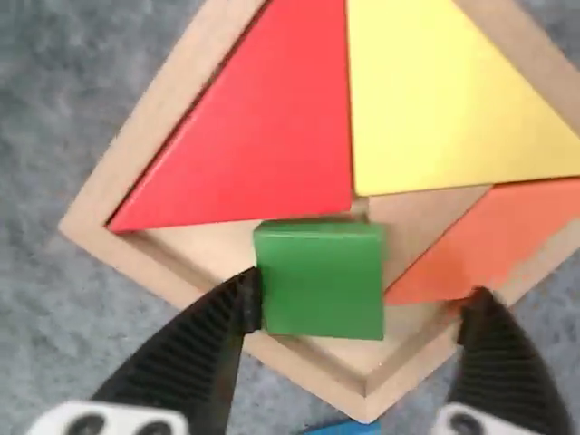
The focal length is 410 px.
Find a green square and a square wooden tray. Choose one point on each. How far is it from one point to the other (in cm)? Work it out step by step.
Green square: at (319, 280), depth ≈ 13.0 cm
Square wooden tray: at (137, 149), depth ≈ 12.3 cm
Difference in the image plane ≈ 6.8 cm
Depth difference = 13.0 - 12.3 = 0.7 cm
Straight-line distance = √(difference in the image plane² + depth difference²) = √(6.8² + 0.7²) = 6.8 cm
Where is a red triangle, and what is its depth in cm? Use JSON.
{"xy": [264, 136], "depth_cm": 11.9}
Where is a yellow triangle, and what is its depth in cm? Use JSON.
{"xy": [444, 101], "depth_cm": 11.3}
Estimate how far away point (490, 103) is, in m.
0.114
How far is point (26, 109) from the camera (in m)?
0.126
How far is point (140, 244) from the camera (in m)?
0.138
